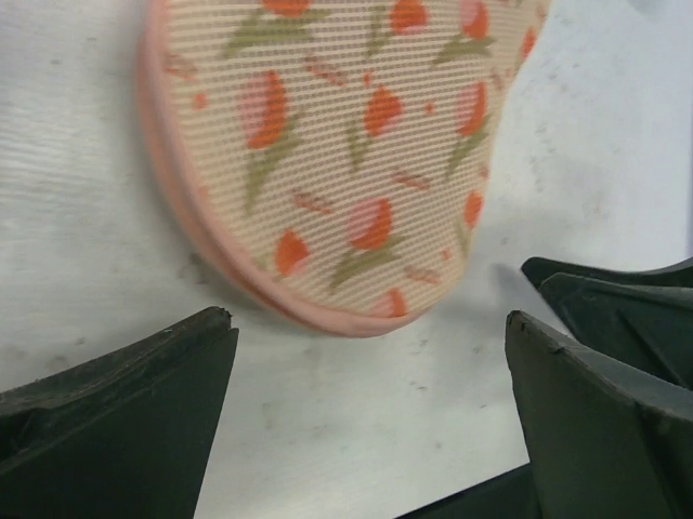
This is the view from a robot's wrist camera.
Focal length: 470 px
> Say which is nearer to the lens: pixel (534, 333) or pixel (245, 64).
pixel (534, 333)
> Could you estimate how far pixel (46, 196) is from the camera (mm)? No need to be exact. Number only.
176
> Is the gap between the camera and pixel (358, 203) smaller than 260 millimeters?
yes
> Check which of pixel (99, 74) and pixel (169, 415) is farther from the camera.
pixel (99, 74)
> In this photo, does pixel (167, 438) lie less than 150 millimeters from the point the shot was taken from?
yes
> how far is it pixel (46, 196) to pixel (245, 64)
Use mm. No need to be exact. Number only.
87
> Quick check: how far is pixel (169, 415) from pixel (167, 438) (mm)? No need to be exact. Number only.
5
